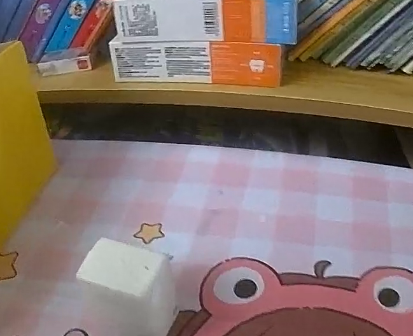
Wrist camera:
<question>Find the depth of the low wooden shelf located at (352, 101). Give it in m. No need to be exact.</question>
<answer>0.37 meters</answer>
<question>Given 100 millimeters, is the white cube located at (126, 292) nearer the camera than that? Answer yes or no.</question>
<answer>No</answer>
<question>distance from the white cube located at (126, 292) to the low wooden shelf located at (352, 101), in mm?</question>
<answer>247 millimeters</answer>
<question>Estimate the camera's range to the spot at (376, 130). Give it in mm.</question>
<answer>529 millimeters</answer>
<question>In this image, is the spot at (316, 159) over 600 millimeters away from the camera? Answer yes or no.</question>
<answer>No</answer>
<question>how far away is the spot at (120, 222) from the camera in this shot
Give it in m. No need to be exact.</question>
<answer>0.33 meters</answer>
